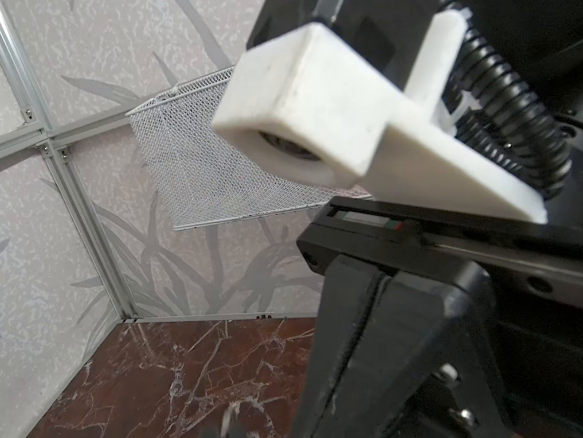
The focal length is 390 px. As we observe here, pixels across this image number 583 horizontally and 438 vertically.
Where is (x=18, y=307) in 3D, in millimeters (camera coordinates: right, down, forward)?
(-464, 140, 581)

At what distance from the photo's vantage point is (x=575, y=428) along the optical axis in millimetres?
120

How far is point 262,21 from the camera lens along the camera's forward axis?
0.095 metres

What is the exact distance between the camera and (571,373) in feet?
0.378

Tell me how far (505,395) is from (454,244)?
0.047 meters

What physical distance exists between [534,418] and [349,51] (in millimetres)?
116

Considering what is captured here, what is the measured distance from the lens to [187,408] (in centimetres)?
51.7

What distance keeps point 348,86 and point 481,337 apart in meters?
0.077

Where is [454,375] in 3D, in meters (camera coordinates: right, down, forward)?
(0.044, 0.041, 0.118)

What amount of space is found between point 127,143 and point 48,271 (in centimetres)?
26.8

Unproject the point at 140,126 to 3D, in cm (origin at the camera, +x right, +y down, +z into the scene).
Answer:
(-21.7, -12.3, 52.0)

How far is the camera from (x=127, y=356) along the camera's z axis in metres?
0.643

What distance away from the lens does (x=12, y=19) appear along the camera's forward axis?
593mm

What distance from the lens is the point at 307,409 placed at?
0.120m

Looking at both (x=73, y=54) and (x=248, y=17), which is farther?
(x=73, y=54)

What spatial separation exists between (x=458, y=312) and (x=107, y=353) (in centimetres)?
70.0

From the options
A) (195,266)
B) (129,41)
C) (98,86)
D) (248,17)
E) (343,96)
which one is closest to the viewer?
(343,96)

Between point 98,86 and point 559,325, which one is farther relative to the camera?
point 98,86

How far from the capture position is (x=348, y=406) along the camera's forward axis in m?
0.112

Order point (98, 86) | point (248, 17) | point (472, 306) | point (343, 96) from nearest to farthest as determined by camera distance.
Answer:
point (343, 96) < point (472, 306) < point (248, 17) < point (98, 86)

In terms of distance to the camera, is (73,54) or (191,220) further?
(73,54)

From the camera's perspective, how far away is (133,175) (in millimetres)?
682

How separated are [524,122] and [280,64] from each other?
6.7 centimetres
